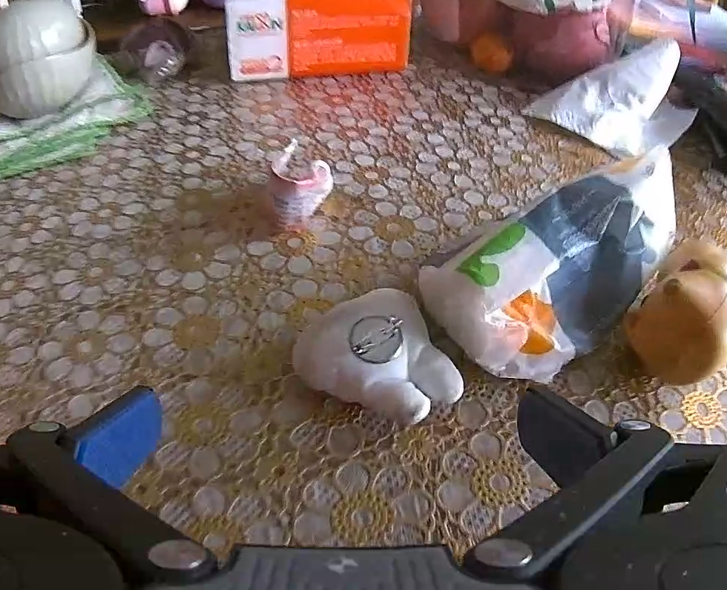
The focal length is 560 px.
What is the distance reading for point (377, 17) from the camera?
0.357 m

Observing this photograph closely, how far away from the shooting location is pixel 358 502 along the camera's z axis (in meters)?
0.178

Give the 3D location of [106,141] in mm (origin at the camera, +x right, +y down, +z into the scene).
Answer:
(-168, -98, 326)

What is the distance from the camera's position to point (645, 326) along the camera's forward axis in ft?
0.647

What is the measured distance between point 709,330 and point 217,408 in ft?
0.611

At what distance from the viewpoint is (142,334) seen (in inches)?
8.80

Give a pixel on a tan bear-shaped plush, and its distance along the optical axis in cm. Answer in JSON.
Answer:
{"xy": [688, 320], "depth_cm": 18.2}

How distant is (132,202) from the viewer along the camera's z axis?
283mm

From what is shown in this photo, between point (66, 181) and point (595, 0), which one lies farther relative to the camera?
point (595, 0)

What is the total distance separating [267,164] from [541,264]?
0.596ft

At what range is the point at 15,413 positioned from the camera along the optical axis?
0.190 meters

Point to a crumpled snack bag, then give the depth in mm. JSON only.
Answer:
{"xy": [561, 268], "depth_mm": 187}

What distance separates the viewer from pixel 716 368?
182 millimetres

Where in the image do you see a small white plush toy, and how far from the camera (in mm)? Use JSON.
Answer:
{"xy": [372, 353], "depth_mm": 190}

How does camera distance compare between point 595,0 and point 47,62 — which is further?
point 595,0

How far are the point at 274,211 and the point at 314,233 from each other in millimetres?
25

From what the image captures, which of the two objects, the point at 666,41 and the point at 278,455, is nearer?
the point at 278,455

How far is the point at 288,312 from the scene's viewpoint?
23.5cm

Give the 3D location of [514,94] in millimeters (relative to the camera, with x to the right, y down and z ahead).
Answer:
(113, -147, 383)

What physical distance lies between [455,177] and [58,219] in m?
0.225

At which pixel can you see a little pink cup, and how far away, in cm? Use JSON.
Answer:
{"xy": [301, 190], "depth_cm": 25.7}

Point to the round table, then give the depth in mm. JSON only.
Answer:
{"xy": [50, 283], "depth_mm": 240}
